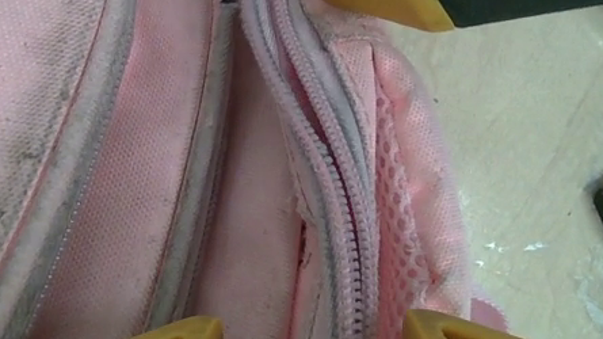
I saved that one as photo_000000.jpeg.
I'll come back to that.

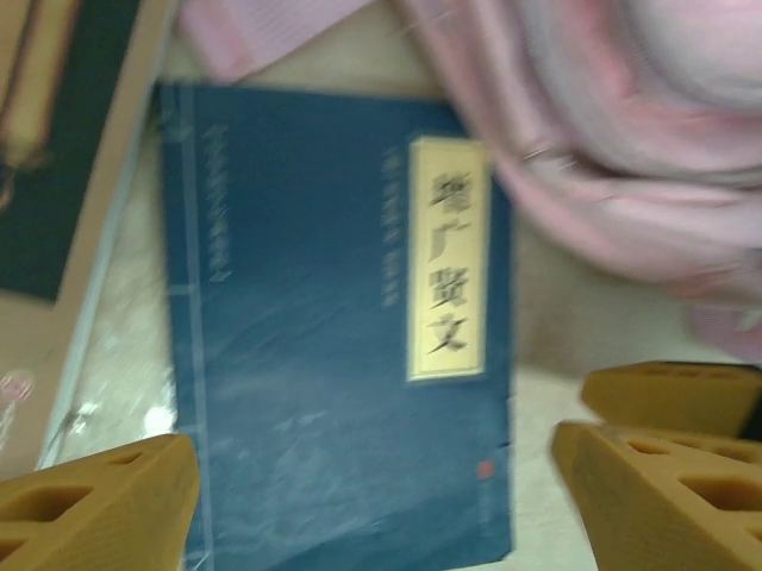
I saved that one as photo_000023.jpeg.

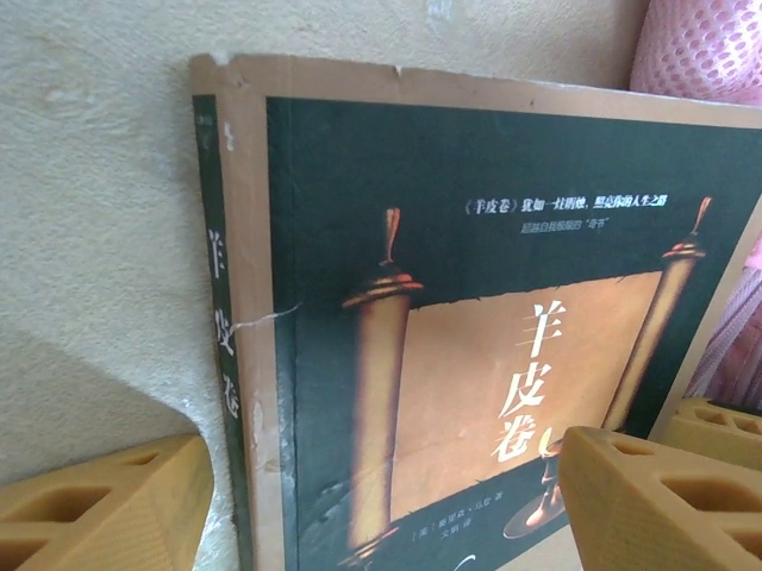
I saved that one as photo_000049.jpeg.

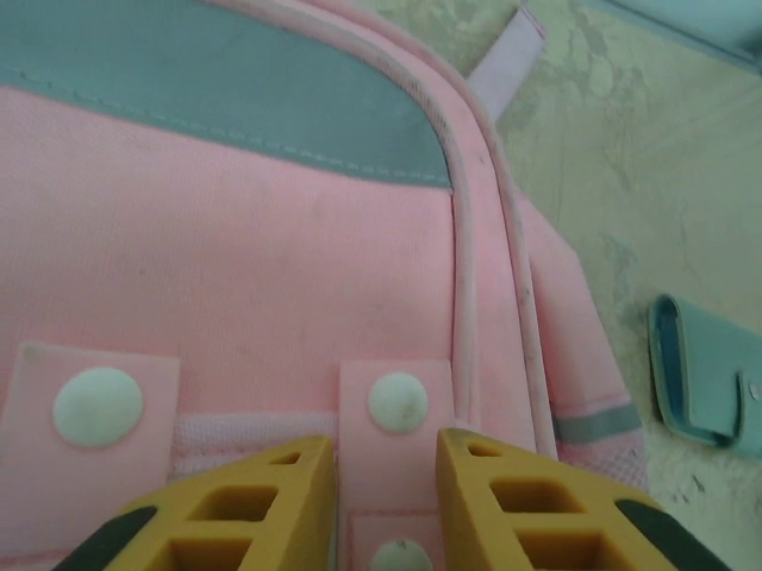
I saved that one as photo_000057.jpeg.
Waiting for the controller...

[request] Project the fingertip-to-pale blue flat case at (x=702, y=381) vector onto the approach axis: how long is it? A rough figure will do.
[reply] about 13 centimetres
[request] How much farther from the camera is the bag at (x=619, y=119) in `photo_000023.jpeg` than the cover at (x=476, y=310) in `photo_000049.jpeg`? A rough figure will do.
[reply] 5 centimetres
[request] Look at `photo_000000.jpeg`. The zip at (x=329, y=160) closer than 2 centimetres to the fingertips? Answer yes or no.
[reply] no
